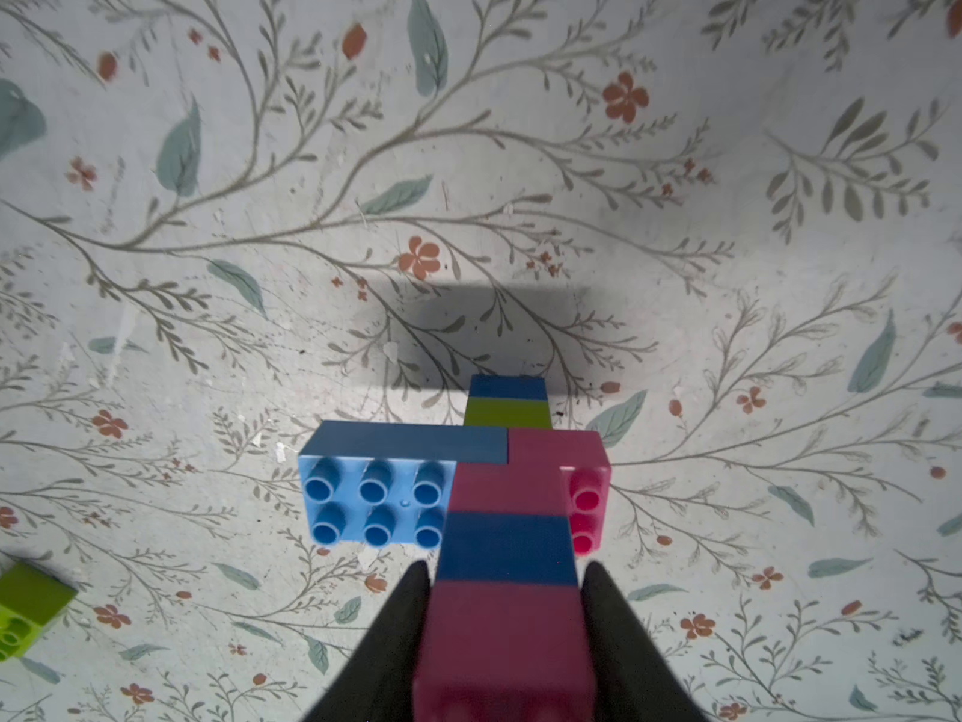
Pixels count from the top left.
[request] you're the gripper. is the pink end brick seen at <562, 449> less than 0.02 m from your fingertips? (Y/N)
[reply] N
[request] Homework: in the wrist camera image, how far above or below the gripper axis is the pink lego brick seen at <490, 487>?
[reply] up: 0.008 m
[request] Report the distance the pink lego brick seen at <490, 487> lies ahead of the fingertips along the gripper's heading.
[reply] approximately 0.021 m
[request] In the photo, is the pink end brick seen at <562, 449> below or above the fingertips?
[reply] above
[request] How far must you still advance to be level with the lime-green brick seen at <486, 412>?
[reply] approximately 0.063 m
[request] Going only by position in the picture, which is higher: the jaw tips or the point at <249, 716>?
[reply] the jaw tips
